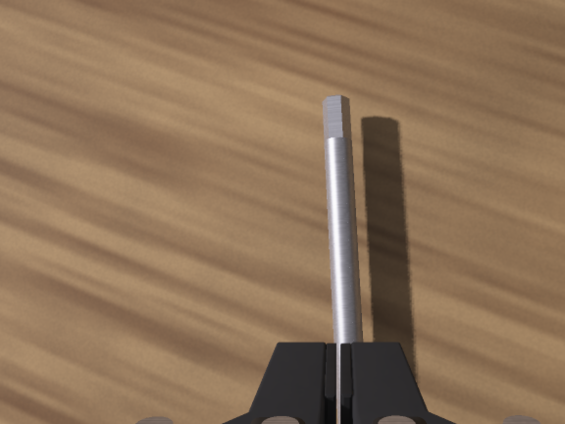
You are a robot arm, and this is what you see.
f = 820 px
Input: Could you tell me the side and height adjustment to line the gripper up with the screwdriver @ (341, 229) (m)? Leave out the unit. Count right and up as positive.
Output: (0.001, 0.020)
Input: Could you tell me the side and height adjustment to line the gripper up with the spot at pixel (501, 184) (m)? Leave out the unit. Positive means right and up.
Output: (0.036, 0.028)
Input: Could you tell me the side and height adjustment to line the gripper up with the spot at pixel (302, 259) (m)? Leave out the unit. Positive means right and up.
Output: (-0.008, 0.011)
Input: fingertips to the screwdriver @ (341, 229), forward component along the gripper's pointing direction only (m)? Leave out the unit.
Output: 0.044
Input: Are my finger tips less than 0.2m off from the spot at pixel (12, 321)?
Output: Yep
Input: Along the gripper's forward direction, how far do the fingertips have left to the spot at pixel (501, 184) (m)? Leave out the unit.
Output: 0.054
